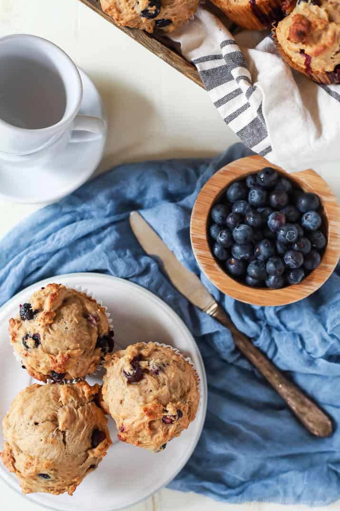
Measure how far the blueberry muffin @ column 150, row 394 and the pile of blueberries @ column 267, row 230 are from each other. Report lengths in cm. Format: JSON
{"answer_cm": 13.9}

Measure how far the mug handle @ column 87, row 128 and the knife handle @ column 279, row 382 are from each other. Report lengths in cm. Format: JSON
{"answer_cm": 23.2}

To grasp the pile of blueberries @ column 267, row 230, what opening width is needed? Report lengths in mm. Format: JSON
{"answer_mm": 81}

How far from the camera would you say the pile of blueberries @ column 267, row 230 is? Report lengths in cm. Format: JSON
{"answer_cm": 55.5}

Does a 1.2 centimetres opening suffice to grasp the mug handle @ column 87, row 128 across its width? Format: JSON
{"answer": false}

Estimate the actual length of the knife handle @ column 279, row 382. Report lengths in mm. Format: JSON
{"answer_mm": 128}

